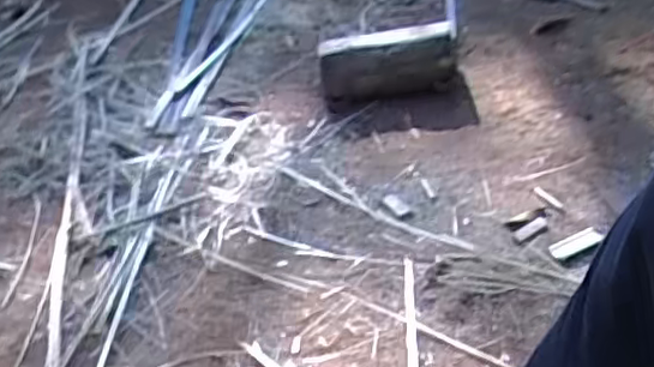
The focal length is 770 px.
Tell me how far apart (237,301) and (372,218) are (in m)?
0.29

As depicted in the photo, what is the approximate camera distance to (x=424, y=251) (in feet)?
4.19

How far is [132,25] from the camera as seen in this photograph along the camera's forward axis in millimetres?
2437

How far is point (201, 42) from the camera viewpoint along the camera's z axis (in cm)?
227.3

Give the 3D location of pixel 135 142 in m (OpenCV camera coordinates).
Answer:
(-0.438, -0.095, 1.773)

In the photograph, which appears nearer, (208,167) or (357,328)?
(357,328)

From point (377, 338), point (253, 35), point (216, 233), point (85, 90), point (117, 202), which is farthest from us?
point (253, 35)

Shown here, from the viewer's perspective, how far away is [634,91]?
1561 mm

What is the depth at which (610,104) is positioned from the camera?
1.55 meters

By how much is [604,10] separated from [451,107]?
526 mm

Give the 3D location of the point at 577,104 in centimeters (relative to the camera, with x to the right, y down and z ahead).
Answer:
(51.3, -16.1, 156.8)

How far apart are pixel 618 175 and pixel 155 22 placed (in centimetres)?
161.8

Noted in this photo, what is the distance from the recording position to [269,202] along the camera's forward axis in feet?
4.91

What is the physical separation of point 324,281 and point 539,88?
691 mm

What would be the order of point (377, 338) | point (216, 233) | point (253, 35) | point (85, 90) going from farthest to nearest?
1. point (253, 35)
2. point (85, 90)
3. point (216, 233)
4. point (377, 338)

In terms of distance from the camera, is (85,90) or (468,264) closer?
(468,264)

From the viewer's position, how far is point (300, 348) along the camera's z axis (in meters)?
1.17

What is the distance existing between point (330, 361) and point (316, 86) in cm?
87.3

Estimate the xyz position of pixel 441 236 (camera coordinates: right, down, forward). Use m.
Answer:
(0.193, 0.091, 1.307)

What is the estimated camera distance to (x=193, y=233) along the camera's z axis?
4.748 ft

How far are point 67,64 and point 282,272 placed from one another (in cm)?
130.5

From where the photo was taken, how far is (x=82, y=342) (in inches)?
48.77

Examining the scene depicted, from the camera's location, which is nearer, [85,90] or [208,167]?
[208,167]
